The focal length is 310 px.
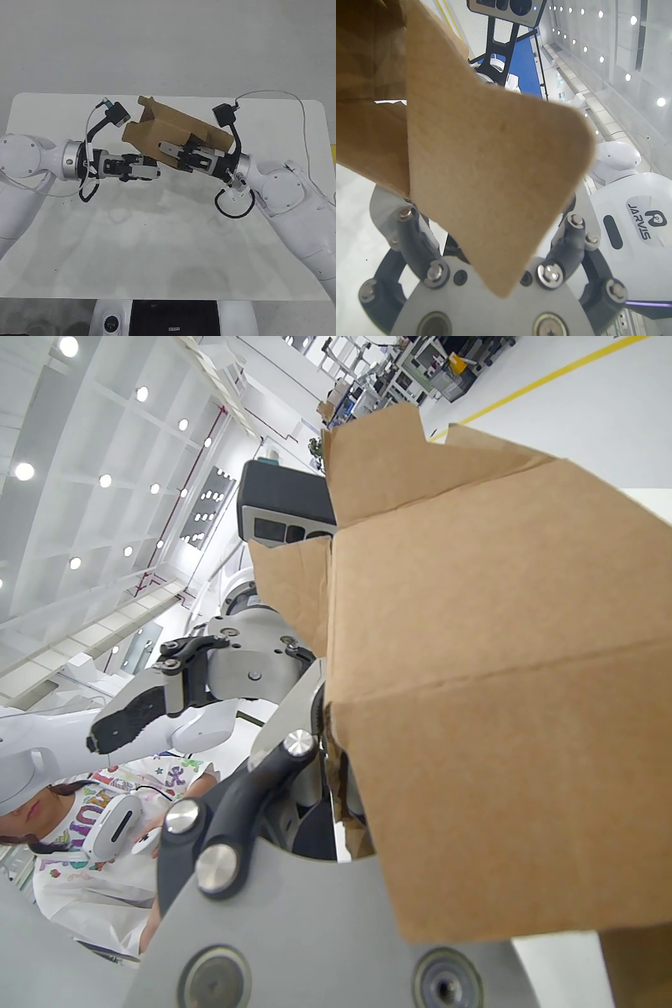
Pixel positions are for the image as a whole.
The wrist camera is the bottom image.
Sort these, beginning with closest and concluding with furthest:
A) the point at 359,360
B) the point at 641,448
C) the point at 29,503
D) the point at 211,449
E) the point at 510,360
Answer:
the point at 641,448, the point at 510,360, the point at 29,503, the point at 359,360, the point at 211,449

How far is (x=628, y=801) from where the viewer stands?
43mm

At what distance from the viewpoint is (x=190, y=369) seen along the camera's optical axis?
4.630 metres

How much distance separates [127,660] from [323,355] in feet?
21.894

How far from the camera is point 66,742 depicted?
412 millimetres

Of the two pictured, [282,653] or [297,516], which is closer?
[297,516]

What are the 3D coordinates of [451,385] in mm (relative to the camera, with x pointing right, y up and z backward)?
(1239, 3101, -2936)

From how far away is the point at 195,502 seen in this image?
6242mm

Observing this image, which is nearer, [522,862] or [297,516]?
[522,862]

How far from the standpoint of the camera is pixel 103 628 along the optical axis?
5539 mm

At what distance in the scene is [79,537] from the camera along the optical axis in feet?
15.127

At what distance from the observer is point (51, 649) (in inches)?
189.22

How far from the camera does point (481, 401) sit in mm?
2364

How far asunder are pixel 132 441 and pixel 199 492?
1.740 metres

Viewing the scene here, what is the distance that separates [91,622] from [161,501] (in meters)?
2.773

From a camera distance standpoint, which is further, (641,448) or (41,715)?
(641,448)

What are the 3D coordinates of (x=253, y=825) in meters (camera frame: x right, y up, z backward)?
(-0.018, -0.033, -0.067)

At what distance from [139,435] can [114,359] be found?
3.812 ft

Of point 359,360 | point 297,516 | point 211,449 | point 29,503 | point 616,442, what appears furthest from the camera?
point 211,449

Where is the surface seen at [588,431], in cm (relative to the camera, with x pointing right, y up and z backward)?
(114.1, 108.2, -117.9)

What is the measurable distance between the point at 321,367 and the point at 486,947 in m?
7.072

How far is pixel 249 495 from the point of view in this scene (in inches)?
5.67

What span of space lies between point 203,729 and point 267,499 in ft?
1.272
